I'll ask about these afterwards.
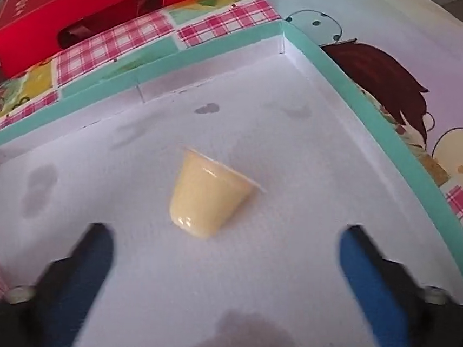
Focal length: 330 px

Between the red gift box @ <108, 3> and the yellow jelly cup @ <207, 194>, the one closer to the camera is the yellow jelly cup.
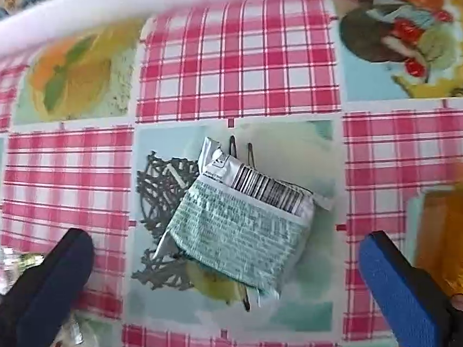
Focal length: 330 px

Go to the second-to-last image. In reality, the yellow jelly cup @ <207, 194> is 4 centimeters wide.
